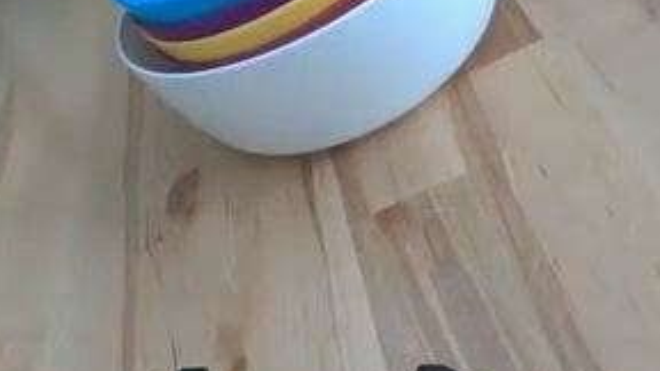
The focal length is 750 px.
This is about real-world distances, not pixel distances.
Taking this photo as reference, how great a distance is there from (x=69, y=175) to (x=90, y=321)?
4.40 inches

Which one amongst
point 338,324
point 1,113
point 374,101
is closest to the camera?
point 338,324

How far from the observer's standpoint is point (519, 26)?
303mm

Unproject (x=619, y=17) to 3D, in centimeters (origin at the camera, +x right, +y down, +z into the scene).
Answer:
(10.0, -5.8, 28.2)

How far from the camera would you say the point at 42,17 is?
0.55 metres

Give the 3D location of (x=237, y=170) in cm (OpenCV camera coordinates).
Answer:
(-4.0, -0.6, 31.4)

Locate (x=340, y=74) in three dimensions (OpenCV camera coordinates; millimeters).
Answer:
(2, -35, 244)

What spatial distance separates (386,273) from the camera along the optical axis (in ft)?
0.80

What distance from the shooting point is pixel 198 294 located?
0.890 ft

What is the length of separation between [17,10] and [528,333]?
519 mm

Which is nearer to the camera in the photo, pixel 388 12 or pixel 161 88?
pixel 388 12

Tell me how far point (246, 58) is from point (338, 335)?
0.326ft

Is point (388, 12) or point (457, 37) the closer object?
point (388, 12)

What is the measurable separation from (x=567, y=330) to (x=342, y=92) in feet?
0.34

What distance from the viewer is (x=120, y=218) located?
32.6 centimetres

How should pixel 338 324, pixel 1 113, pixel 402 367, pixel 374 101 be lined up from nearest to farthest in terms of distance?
1. pixel 402 367
2. pixel 338 324
3. pixel 374 101
4. pixel 1 113

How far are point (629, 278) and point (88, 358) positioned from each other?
0.616ft

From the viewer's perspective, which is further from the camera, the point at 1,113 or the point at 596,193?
the point at 1,113

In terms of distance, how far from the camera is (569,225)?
0.23 metres

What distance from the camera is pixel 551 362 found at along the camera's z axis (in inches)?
7.85

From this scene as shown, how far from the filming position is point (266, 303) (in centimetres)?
25.4

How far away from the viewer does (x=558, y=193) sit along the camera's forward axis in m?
0.24

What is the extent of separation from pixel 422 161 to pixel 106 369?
0.452 ft
